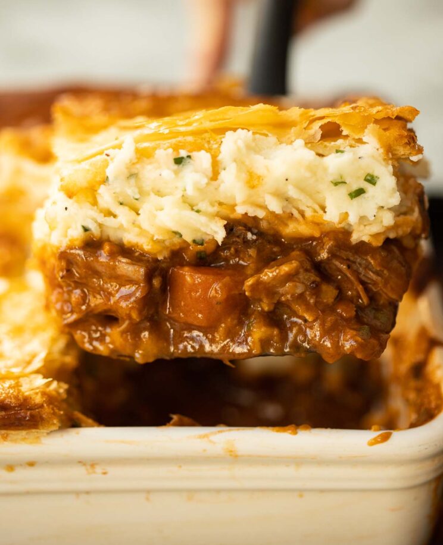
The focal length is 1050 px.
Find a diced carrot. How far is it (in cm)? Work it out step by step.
Pixel: (203, 295)
Opposite edges: (168, 296), (242, 293)
Span in pixels = √((242 − 168)² + (296 − 293)²) = 74 px
Real span ≈ 1.9 cm
Depth = focal length × real span / span in pixels = 1050 × 1.9 / 74 = 27.0 cm
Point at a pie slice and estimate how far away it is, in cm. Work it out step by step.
Pixel: (234, 229)
Opposite edges: (37, 247), (424, 215)
Span in pixels = √((424 − 37)² + (247 − 215)²) = 388 px
Real span ≈ 10.3 cm
Depth = focal length × real span / span in pixels = 1050 × 10.3 / 388 = 27.9 cm
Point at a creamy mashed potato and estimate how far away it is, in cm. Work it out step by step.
Pixel: (230, 191)
Opposite edges: (42, 212), (393, 177)
Span in pixels = √((393 − 42)² + (212 − 177)²) = 353 px
Real span ≈ 9.2 cm
Depth = focal length × real span / span in pixels = 1050 × 9.2 / 353 = 27.4 cm
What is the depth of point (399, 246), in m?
0.290
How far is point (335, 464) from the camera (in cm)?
27.2
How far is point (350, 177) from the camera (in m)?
0.270
